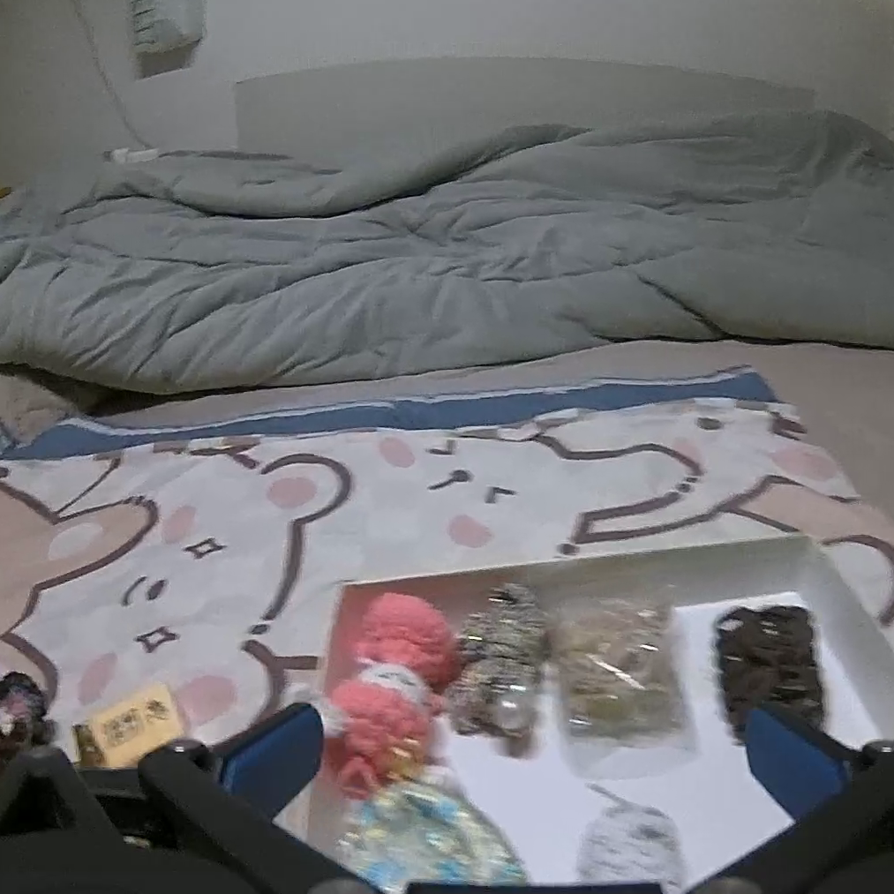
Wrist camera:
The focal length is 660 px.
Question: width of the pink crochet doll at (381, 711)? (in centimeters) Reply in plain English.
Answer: A grasp on the pink crochet doll at (381, 711) requires a jaw opening of about 5.2 centimeters.

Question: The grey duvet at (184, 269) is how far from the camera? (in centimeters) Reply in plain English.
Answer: The grey duvet at (184, 269) is at a depth of 74.4 centimeters.

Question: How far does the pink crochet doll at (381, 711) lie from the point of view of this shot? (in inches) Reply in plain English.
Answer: From the viewpoint of this photo, the pink crochet doll at (381, 711) is 12.3 inches away.

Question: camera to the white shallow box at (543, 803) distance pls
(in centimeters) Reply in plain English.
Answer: The camera sees the white shallow box at (543, 803) at a depth of 32.4 centimeters.

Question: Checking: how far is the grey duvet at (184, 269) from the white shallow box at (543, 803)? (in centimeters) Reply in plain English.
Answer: The vector from the grey duvet at (184, 269) to the white shallow box at (543, 803) has a length of 82.3 centimeters.

